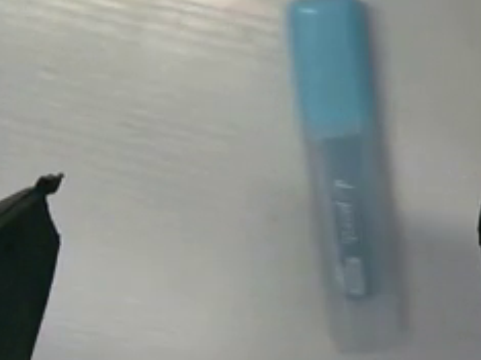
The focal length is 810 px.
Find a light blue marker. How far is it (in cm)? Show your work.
Location: (326, 21)
Edge pixels: (309, 175), (384, 166)
Size in the image = √((384 - 309)² + (175 - 166)²) = 76 px
True size ≈ 2.5 cm
Depth = focal length · true size / size in the image = 810 · 2.5 / 76 = 26.6 cm
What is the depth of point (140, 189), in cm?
27.7
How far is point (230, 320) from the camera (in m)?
0.28
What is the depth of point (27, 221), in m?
0.13
